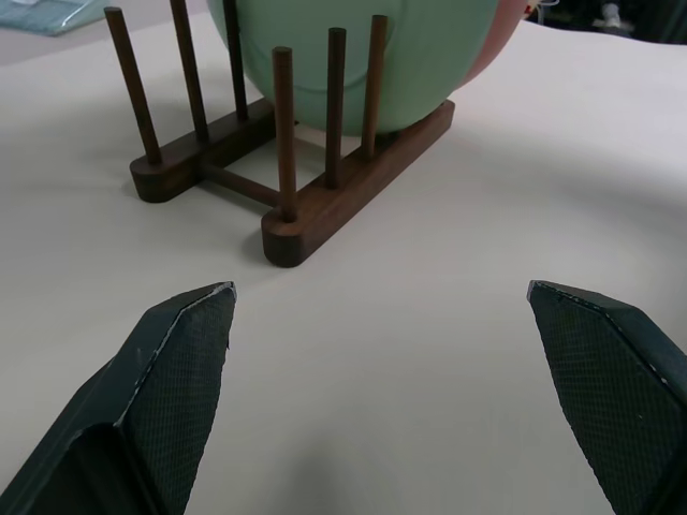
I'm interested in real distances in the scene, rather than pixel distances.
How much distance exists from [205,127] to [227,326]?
20.0 centimetres

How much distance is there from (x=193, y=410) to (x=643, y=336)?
3.05 inches

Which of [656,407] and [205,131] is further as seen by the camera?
[205,131]

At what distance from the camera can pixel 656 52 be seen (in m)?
0.514

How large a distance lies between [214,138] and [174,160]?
0.035 meters

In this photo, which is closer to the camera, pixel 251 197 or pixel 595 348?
pixel 595 348

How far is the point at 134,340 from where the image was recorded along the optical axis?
0.223 ft

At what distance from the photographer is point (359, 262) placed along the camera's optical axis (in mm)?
213

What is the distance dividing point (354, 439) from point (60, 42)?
0.523 metres

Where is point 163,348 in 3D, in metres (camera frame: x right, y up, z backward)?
(-0.028, -0.014, -0.066)

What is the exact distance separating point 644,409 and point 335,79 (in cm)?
17.0

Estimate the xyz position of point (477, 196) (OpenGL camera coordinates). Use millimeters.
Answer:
(83, 40, -264)

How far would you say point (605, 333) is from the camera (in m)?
0.073

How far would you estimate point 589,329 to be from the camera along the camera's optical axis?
0.257 ft

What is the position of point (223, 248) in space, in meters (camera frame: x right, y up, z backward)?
(-0.061, 0.006, -0.215)

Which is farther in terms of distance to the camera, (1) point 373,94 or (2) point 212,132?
(2) point 212,132

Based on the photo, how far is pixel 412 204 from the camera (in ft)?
0.834

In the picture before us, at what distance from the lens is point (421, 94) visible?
232mm

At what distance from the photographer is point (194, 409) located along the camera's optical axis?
0.248 feet

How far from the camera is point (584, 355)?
0.263 feet

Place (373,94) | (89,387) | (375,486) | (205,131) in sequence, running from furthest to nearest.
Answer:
(205,131), (373,94), (375,486), (89,387)

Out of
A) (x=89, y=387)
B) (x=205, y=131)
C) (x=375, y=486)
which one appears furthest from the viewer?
(x=205, y=131)
